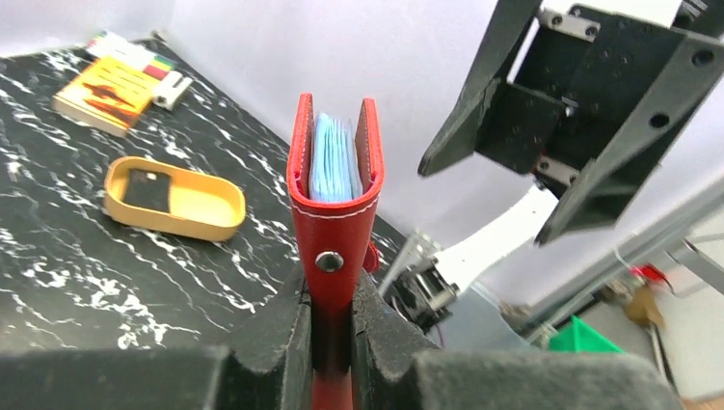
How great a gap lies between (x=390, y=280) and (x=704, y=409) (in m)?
2.46

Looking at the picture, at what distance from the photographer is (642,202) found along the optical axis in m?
0.73

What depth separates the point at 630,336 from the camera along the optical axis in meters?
2.96

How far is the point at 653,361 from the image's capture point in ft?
9.33

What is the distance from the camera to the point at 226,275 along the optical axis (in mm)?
581

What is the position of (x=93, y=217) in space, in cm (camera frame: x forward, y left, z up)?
(53.2, 35.8, -1.6)

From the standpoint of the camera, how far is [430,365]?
0.113 ft

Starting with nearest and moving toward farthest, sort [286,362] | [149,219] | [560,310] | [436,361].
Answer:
[436,361], [286,362], [149,219], [560,310]

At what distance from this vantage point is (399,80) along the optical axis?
79.5cm

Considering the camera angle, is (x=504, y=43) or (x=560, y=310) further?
(x=560, y=310)

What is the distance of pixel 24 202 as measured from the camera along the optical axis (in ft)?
1.62

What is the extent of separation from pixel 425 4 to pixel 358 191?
0.72m

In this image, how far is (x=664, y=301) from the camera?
10.343ft

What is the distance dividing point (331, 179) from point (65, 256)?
1.682 feet

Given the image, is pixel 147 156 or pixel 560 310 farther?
pixel 560 310

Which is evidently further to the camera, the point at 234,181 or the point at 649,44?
the point at 234,181

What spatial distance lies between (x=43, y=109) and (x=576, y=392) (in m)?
0.78

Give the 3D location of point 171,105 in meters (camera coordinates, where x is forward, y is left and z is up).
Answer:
(0.750, 0.352, 0.183)

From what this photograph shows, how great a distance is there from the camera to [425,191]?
86.9 centimetres

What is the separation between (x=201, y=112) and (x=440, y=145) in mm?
700

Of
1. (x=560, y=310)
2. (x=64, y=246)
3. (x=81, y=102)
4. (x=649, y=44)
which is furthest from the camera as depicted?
(x=560, y=310)

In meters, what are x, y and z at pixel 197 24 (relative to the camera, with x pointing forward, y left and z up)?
(0.904, 0.363, 0.396)

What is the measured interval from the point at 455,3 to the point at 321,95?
0.30m
